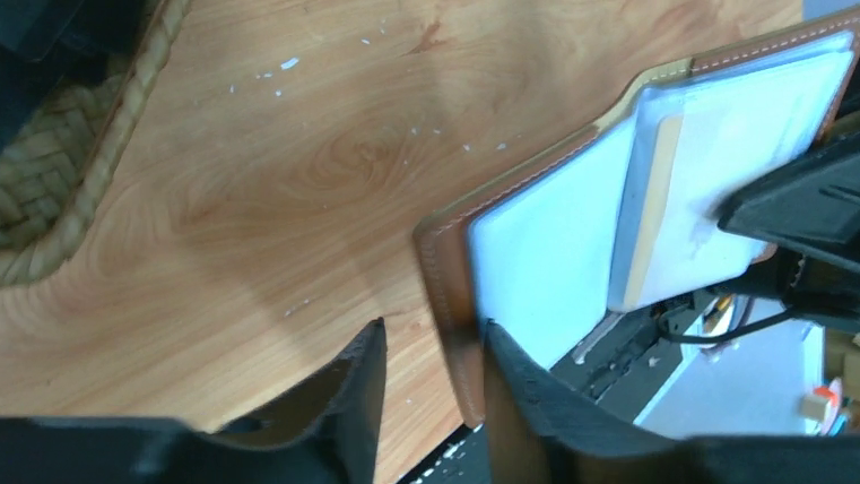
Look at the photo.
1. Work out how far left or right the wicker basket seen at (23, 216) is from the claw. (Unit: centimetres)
left 13.0 cm
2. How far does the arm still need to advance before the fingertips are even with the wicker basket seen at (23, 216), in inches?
1.1 in
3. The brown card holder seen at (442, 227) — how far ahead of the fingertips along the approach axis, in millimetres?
6 mm
